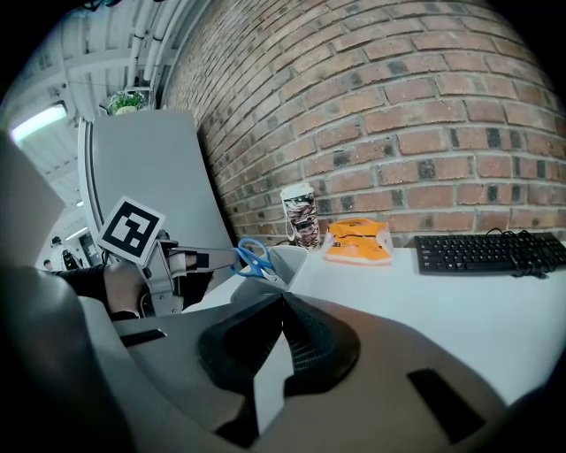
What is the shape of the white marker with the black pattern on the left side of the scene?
The marker is square.

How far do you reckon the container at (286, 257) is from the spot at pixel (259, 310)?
~161 millimetres

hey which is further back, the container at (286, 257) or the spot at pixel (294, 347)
The container at (286, 257)

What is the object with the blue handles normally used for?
It is normally used for cutting materials such as paper.

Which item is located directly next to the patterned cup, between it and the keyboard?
The orange packet

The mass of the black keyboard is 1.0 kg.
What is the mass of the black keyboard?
The mass of the black keyboard is 1.0 kg.

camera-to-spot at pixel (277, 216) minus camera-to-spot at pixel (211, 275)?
~292 millimetres

